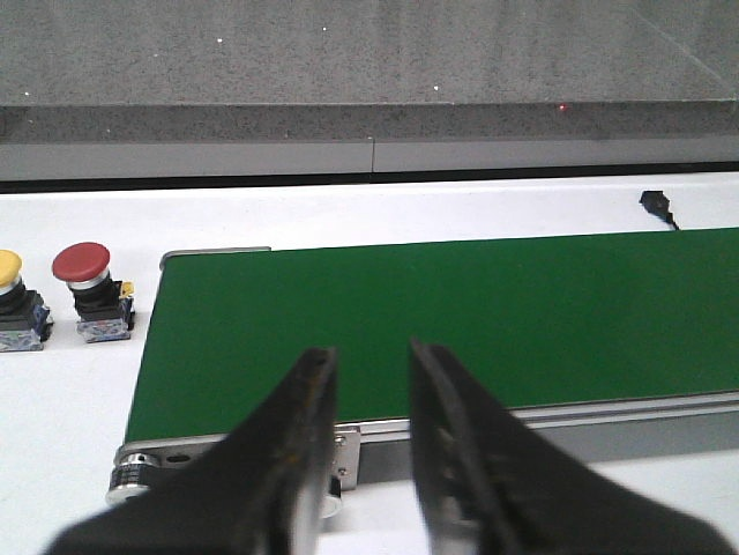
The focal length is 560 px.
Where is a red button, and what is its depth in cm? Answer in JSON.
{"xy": [83, 260], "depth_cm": 40.4}
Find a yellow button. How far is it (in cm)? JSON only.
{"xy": [12, 263], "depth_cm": 40.2}
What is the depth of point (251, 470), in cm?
7.0
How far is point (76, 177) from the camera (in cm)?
58.7
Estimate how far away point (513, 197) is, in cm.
60.6
